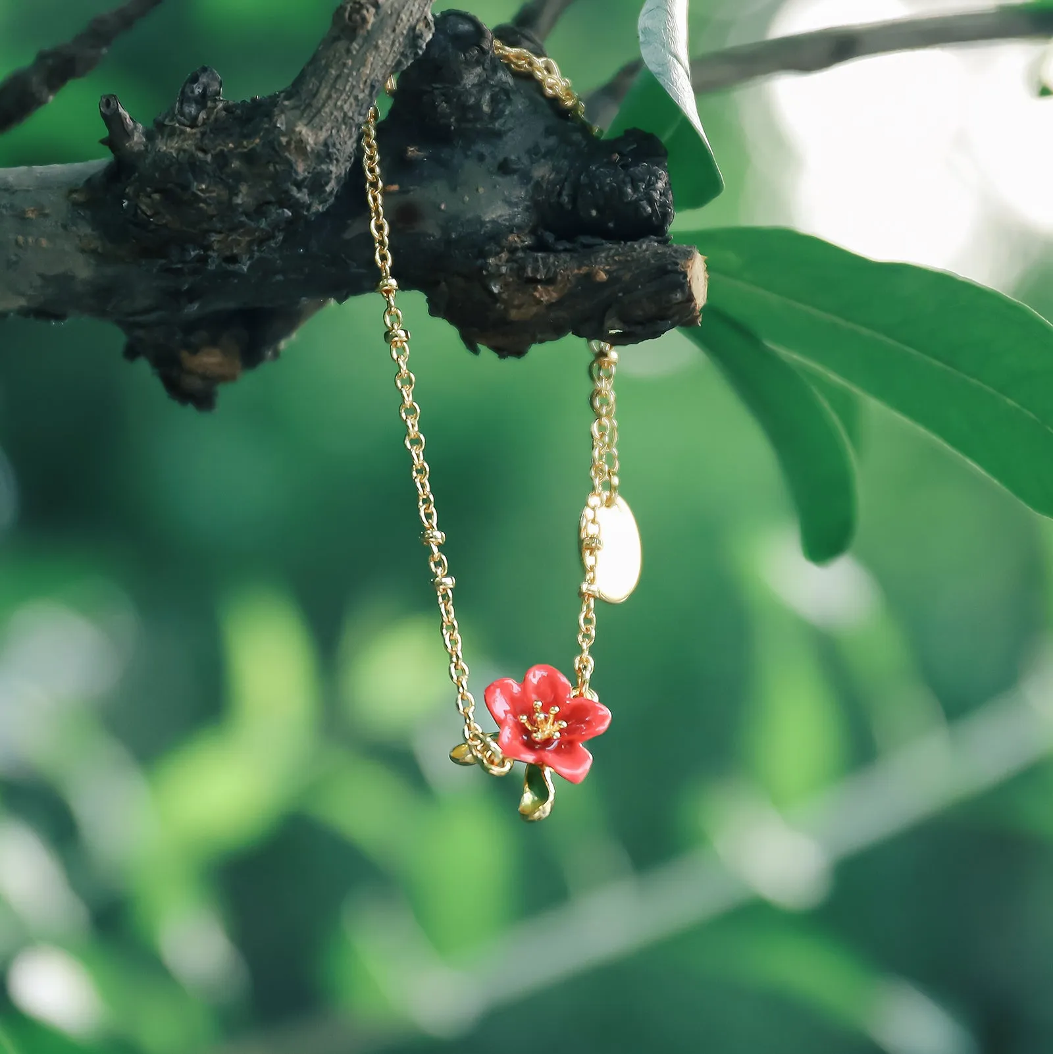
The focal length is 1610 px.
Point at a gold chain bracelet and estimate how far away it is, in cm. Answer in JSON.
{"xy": [604, 536], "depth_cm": 16.4}
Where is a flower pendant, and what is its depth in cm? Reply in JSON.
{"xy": [545, 731], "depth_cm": 15.5}
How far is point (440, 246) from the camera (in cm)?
14.0
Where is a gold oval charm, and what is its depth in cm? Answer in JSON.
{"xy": [616, 552], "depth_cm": 16.5}
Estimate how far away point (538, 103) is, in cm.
14.3
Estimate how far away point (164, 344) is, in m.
0.15
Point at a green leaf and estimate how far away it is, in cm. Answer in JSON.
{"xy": [790, 432], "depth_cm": 16.7}
